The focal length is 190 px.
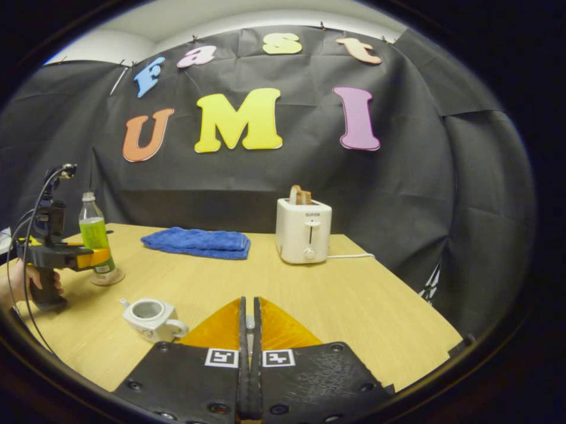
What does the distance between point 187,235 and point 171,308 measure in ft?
1.504

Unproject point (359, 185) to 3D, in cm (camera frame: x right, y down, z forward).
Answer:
(28.7, -11.2, 65.1)

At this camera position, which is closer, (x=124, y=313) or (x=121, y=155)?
(x=124, y=313)

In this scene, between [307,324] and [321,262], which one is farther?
[321,262]

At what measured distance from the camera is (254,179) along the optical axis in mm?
674

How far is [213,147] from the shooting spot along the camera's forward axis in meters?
0.665

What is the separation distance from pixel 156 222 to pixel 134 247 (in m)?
0.267

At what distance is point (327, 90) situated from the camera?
0.575 metres

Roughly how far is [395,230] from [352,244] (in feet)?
0.678

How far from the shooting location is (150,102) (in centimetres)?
62.4

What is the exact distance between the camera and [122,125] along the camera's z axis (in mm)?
623

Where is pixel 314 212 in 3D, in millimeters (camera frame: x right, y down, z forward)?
(77, 1, 450)

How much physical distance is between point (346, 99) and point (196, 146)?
64.0cm

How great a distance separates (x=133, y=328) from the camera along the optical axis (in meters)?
0.130

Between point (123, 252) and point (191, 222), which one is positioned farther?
point (191, 222)

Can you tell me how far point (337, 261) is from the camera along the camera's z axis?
1.636ft

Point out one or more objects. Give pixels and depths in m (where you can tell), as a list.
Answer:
- small white ceramic teapot (152,317)
- bread slice (296,195): 0.547 m
- folded blue towel (196,242): 0.530 m
- light wooden tabletop (345,305): 0.289 m

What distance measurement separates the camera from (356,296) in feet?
1.040
